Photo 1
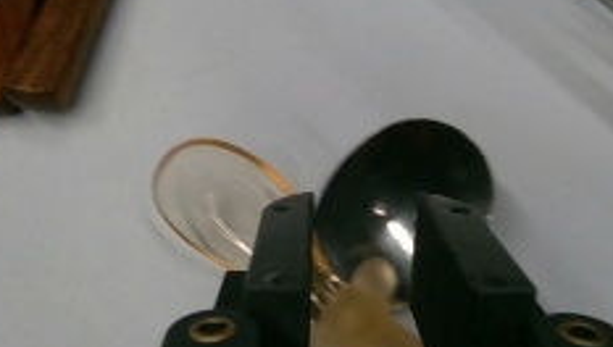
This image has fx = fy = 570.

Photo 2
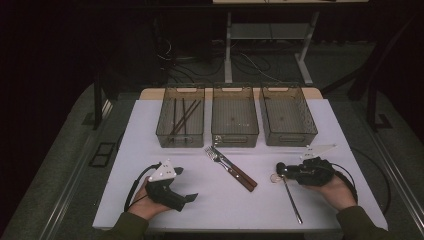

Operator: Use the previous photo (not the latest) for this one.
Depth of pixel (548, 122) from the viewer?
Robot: 15.1 centimetres
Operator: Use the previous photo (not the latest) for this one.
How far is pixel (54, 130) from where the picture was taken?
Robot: 15.9 centimetres
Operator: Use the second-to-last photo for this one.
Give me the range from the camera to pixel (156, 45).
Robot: 17.0 centimetres
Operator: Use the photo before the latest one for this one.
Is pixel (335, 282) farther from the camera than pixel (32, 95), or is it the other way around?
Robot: pixel (32, 95)
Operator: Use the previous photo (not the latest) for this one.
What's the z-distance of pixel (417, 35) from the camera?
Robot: 16.6 centimetres
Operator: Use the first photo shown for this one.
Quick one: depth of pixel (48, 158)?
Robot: 15.4 centimetres
